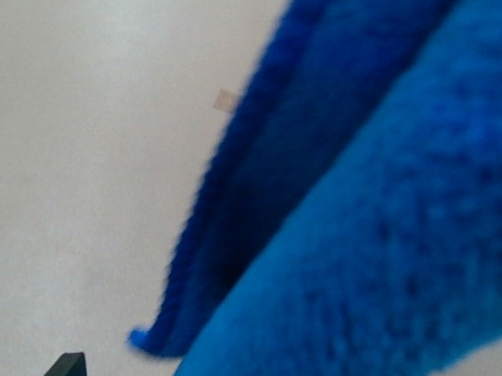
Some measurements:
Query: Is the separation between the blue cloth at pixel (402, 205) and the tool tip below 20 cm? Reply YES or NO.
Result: YES
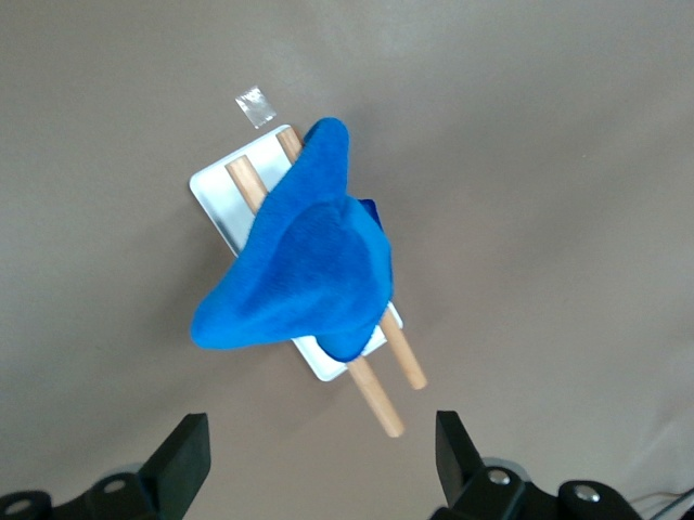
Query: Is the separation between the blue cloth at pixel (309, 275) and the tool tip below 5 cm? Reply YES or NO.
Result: NO
